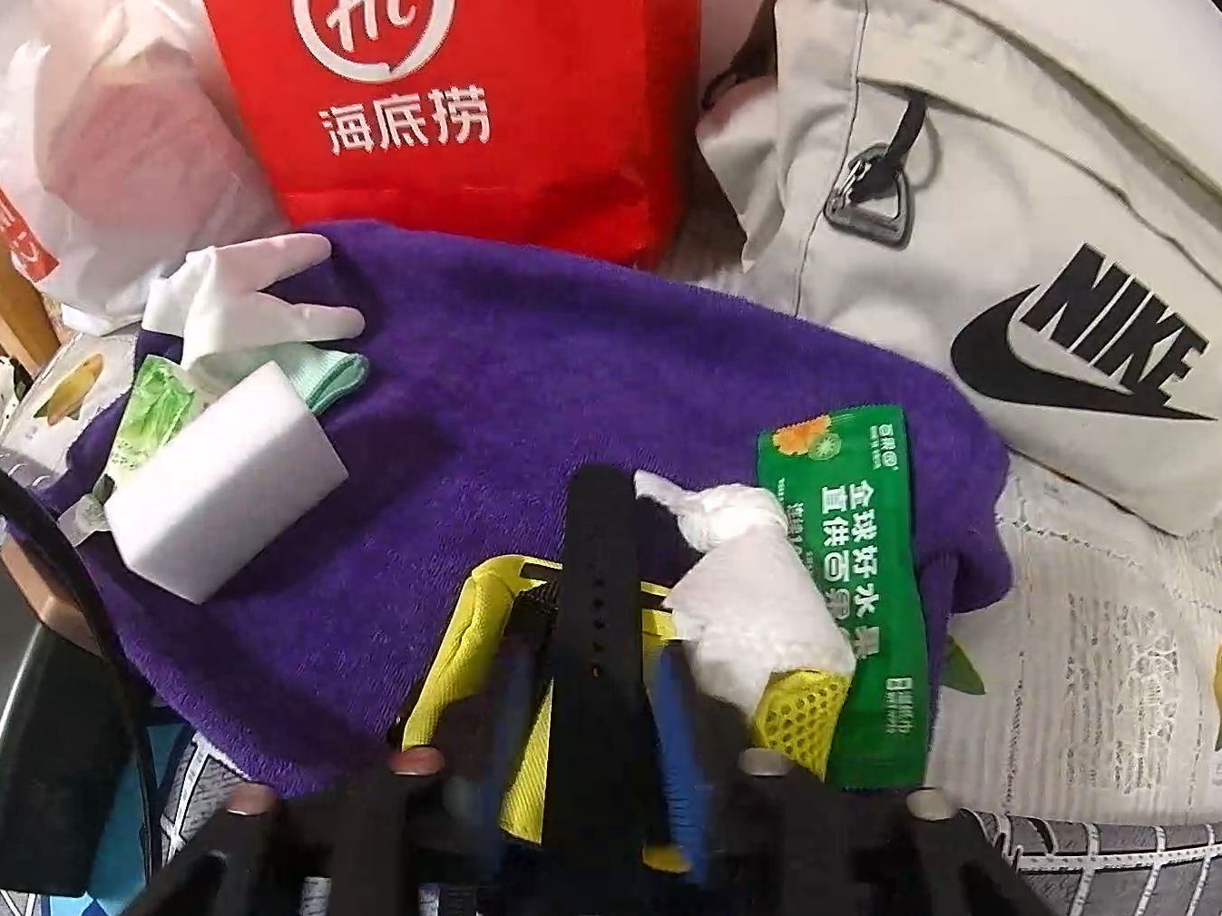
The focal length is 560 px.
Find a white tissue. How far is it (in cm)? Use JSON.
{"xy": [753, 618], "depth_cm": 11.8}
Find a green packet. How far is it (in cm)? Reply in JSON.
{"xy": [839, 472], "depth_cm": 16.9}
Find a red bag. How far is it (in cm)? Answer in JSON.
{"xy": [481, 66], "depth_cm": 16.6}
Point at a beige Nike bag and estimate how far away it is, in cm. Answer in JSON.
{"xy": [944, 189], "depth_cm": 14.2}
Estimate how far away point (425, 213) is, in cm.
23.9
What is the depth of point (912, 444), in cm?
16.3
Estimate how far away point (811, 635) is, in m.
0.111
